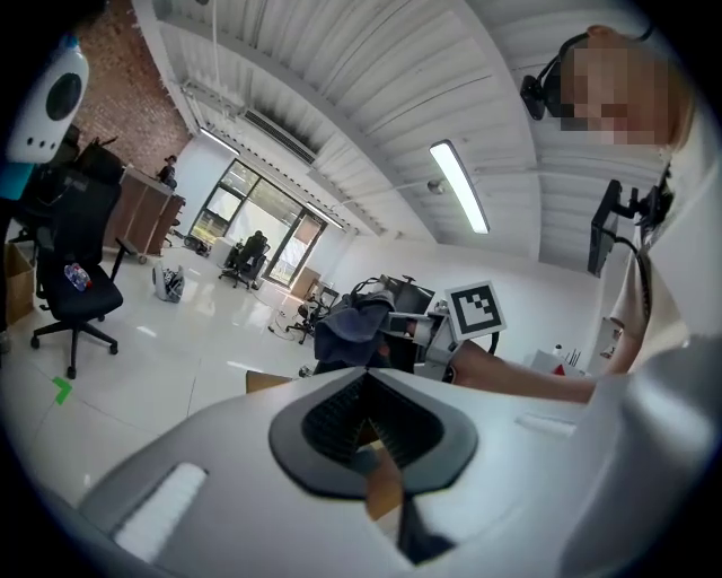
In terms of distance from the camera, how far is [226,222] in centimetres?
395.0

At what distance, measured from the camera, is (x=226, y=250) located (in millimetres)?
3074

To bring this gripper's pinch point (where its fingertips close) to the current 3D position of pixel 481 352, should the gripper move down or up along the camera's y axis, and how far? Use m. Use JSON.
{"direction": "down", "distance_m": 0.036}

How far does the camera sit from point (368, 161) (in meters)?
1.949

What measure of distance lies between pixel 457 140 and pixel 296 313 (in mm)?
3968

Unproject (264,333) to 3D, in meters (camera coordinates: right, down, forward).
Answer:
(-1.407, 0.694, 2.176)

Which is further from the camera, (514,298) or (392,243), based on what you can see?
(392,243)

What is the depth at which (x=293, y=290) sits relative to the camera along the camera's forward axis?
16.875 ft

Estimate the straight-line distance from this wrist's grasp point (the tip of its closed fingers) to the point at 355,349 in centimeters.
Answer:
10.6

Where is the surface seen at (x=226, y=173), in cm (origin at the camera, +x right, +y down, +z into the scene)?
(-389.5, -317.2, 353.0)

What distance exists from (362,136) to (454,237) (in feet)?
7.256

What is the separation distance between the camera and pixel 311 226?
5243 millimetres

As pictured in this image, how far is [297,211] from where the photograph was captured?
16.147 ft

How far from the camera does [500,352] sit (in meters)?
1.687

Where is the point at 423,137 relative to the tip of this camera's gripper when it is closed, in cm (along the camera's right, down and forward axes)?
(62.6, -161.7, 130.1)

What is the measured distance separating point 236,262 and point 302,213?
284.9cm

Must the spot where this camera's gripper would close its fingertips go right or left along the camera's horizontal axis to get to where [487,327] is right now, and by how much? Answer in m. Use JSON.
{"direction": "right", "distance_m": 0.141}

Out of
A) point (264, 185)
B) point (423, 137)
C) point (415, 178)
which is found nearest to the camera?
point (423, 137)

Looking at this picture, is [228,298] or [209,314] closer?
[209,314]

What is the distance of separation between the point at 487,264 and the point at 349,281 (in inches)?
126.73

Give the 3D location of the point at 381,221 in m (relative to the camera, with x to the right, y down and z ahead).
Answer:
(0.450, -1.551, 4.024)

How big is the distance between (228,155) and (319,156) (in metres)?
3.369

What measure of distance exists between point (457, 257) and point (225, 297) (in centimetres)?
393.4

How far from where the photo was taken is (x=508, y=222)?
174.8cm

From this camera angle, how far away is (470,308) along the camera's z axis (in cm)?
19.3

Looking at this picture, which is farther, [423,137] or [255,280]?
[255,280]

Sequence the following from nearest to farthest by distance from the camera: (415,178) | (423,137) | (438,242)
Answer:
(423,137) < (415,178) < (438,242)
